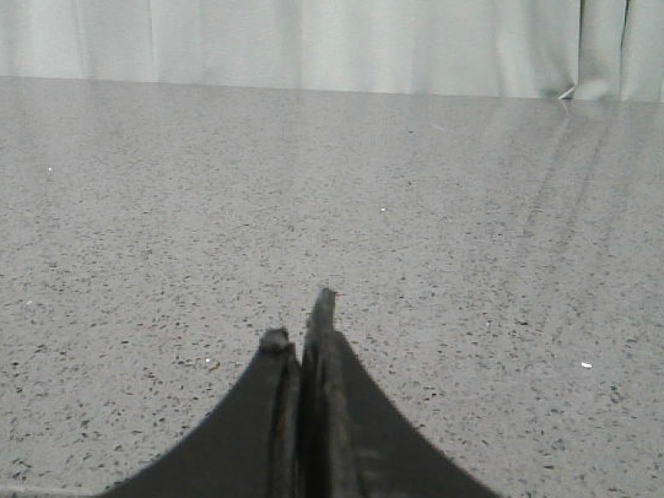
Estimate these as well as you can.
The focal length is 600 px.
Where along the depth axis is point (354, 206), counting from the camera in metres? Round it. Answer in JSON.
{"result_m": 0.41}

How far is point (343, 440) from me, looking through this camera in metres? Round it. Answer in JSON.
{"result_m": 0.08}

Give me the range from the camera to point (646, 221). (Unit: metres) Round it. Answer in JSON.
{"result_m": 0.41}

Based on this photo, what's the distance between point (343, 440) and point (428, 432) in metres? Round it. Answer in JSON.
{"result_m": 0.15}

